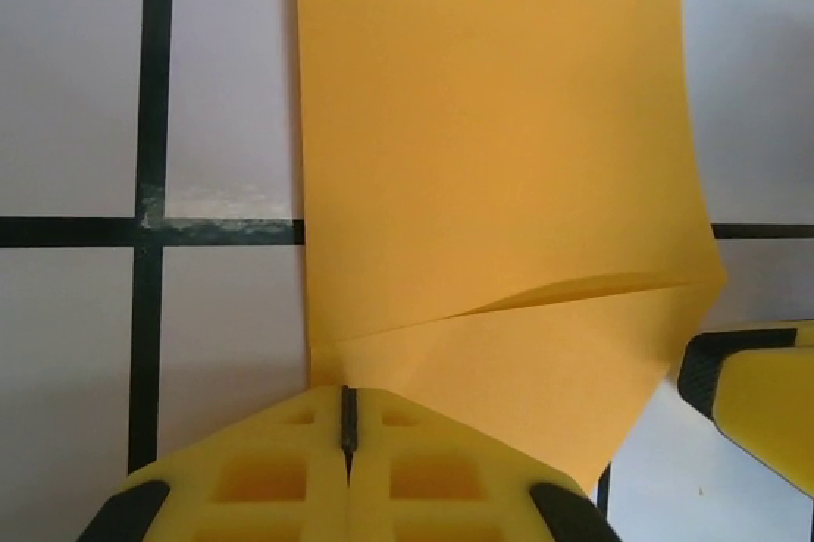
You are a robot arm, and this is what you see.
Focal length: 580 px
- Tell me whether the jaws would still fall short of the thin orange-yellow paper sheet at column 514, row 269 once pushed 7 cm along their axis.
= No.
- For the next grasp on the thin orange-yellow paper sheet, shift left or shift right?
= right
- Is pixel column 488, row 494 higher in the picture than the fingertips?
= No.
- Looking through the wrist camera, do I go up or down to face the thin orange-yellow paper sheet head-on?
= up
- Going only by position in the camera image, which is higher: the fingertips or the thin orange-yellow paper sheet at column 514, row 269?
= The thin orange-yellow paper sheet at column 514, row 269.
